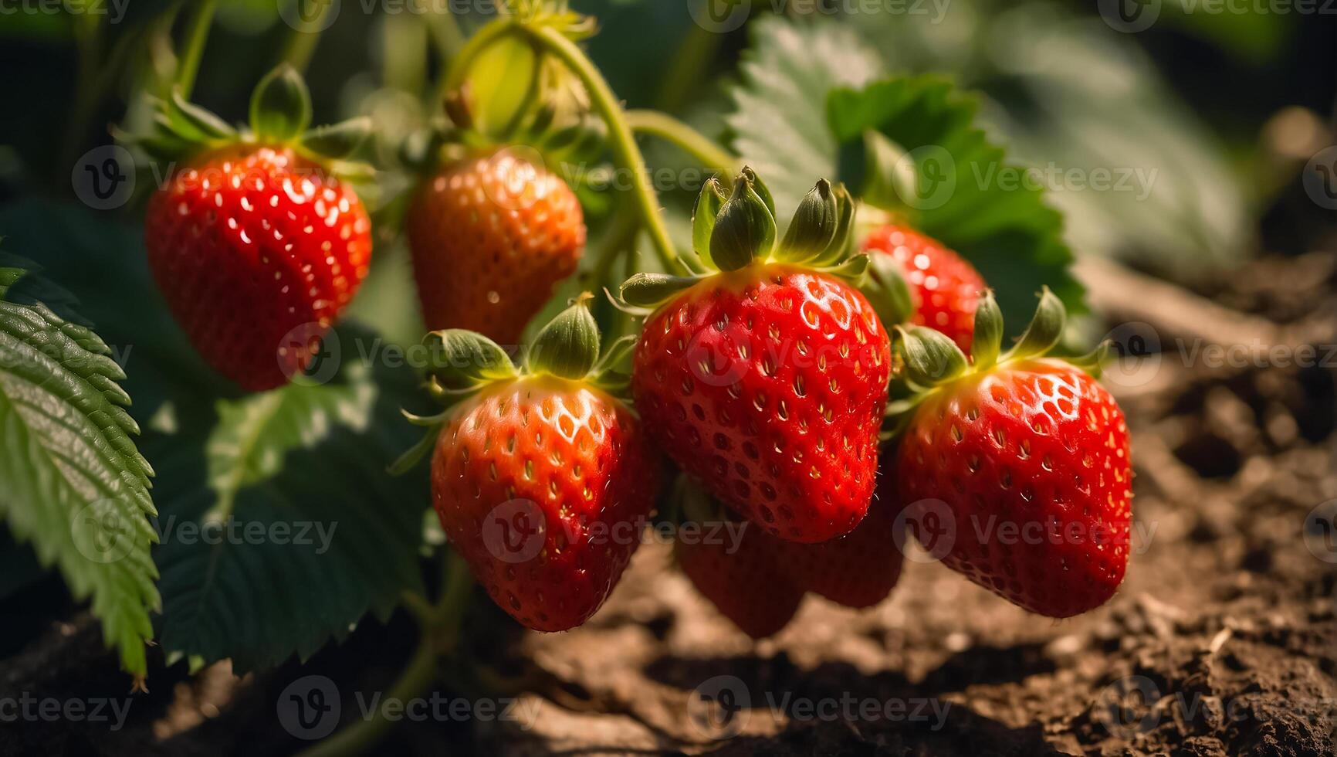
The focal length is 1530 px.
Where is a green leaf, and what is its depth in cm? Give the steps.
Position in the image: (922, 144)
Opposite edges: (748, 55), (1079, 285)
Size in the image = sqrt((1079 - 748)^2 + (285 - 55)^2) = 403 px
Physical size ≈ 6.7 cm
Distance from the camera = focal length * physical size / size in the image = 1530 * 6.7 / 403 = 25.4 cm
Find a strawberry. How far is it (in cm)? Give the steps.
Position in the image: (768, 364)
Opposite edges: (738, 177), (794, 541)
Size in the image = sqrt((794 - 738)^2 + (541 - 177)^2) = 368 px
Physical size ≈ 4.7 cm
Distance from the camera = focal length * physical size / size in the image = 1530 * 4.7 / 368 = 19.5 cm
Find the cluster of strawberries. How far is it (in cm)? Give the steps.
Position in the image: (701, 378)
Opposite edges: (146, 225), (1128, 519)
Size in the image = sqrt((1128 - 146)^2 + (519 - 225)^2) = 1025 px
Physical size ≈ 13.6 cm
Distance from the camera = focal length * physical size / size in the image = 1530 * 13.6 / 1025 = 20.3 cm
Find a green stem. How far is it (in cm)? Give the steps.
Position in the image: (600, 104)
Opposite edges: (499, 22), (675, 270)
Size in the image = sqrt((675 - 499)^2 + (270 - 22)^2) = 304 px
Physical size ≈ 4.4 cm
Distance from the camera = focal length * physical size / size in the image = 1530 * 4.4 / 304 = 22.1 cm
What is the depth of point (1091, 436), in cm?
20.1
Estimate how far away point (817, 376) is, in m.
0.194
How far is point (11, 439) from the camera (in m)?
0.177
